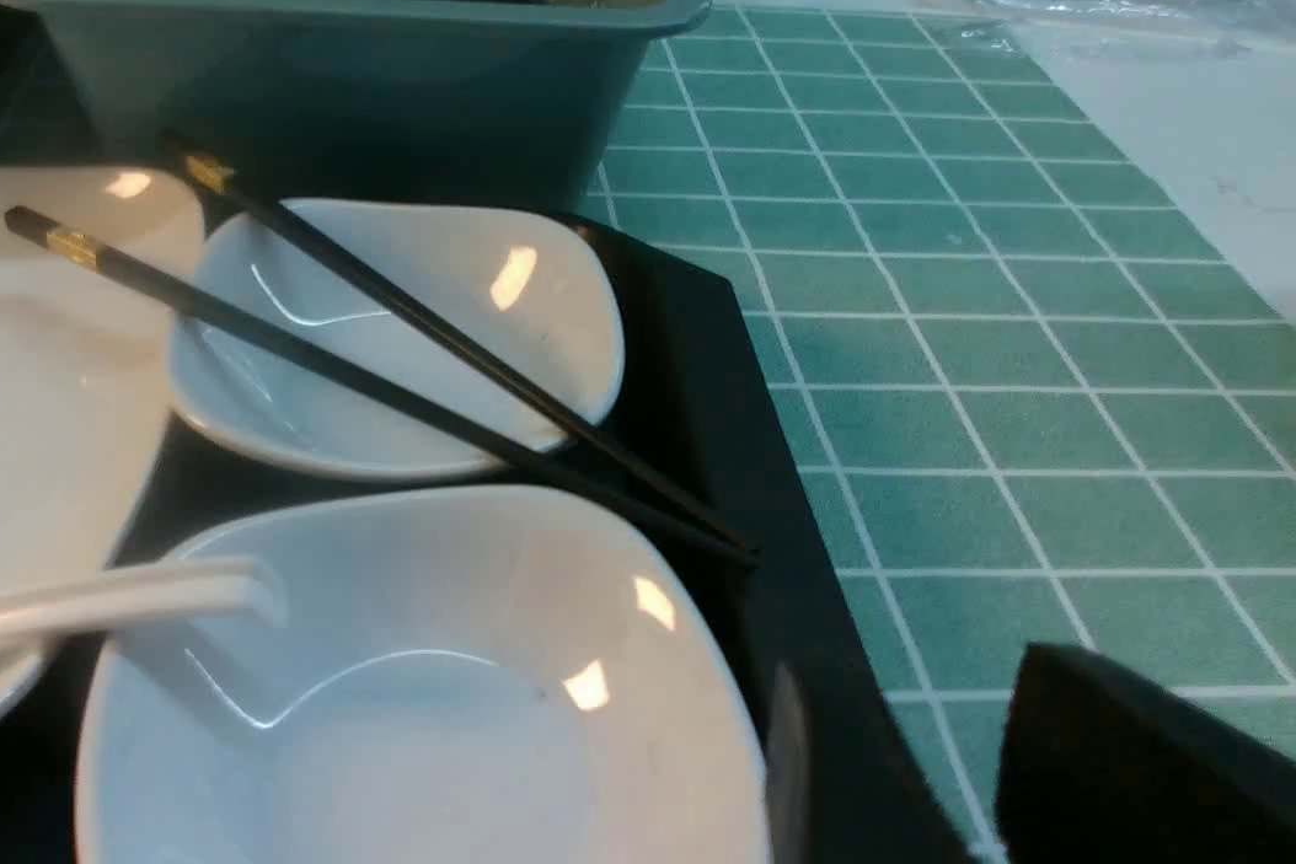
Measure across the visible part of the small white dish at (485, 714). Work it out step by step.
True size ≈ 12.8 cm
Edges: (95, 675), (729, 675)
Size in pixels = 729 − 95 = 634 px
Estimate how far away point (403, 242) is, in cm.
36.0
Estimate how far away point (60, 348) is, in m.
0.333
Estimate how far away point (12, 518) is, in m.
0.280
